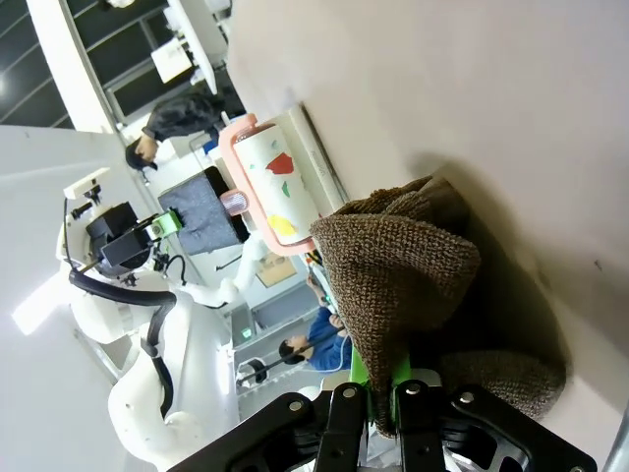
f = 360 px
Measured in 3D, the distance from the spot at pixel 81,79 to the spot at pixel 94,102 is 0.52 m.
The spot at pixel 489,198 lies at roughly 0.11 m from the camera.
From where the picture was taken, the spot at pixel 52,447 is about 1.42 m away.
Between the spot at pixel 124,224 and the spot at pixel 94,102, the object deeper in the scene is the spot at pixel 94,102.
The depth of the spot at pixel 169,157 is 5.27 m.
